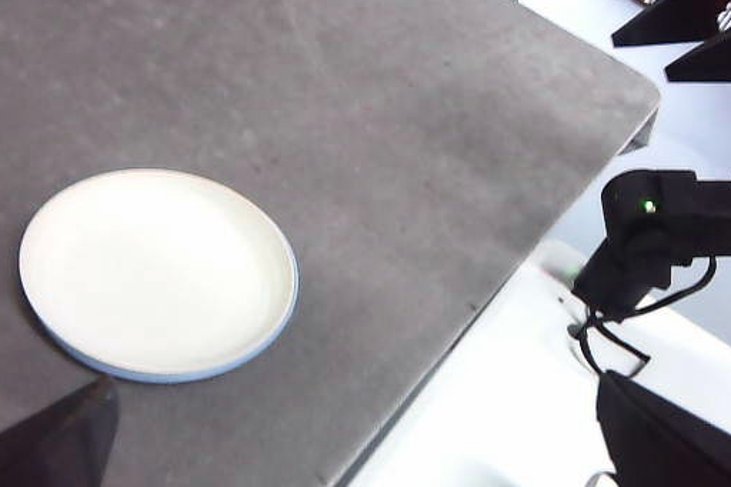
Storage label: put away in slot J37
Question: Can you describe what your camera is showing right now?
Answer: A round, pale plate with a blue outer edge sits on a grey surface, with black robotic equipment and cables off to the right.

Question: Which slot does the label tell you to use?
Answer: The label says to use slot J37.

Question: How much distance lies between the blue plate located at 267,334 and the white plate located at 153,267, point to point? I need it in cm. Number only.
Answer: 11.3

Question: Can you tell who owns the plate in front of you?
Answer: No, I can't tell who owns it from a photo.

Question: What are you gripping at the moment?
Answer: Nothing at all

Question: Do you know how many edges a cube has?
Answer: Twelve edges

